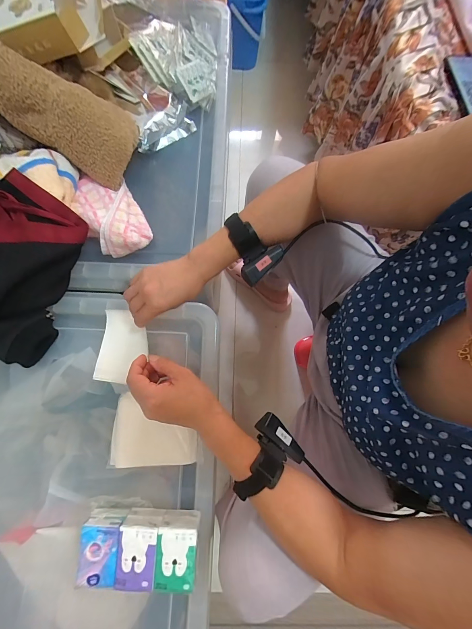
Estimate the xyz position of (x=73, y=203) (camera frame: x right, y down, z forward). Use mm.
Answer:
(-284, -195, 471)

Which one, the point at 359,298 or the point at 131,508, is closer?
the point at 359,298

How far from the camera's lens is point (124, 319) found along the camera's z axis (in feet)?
1.48

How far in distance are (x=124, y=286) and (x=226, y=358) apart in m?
0.45

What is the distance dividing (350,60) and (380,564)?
94.8cm

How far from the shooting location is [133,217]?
468 millimetres

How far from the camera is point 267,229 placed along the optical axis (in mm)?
382

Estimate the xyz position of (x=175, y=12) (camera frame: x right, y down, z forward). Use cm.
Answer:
(-13.8, -68.8, 61.2)

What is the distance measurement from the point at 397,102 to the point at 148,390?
0.62 metres

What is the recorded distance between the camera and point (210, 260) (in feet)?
1.25

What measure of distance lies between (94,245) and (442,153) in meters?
0.50

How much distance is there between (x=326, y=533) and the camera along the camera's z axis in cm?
29.1

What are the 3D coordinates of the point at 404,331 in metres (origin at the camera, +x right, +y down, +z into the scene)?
(0.180, 0.018, 0.287)

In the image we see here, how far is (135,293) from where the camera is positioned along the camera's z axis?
1.299 ft

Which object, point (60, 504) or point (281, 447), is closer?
point (281, 447)

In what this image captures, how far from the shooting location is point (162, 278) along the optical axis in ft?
1.22

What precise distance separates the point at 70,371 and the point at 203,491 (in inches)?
11.46

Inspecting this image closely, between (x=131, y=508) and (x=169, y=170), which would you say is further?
(x=169, y=170)

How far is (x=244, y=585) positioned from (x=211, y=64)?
2.889ft

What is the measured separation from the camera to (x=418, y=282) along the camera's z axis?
283 mm

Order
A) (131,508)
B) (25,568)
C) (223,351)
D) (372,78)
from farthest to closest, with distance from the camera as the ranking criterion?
(223,351)
(372,78)
(25,568)
(131,508)

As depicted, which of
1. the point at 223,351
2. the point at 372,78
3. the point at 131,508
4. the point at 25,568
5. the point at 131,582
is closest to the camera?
the point at 131,582

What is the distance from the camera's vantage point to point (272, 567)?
12.26 inches
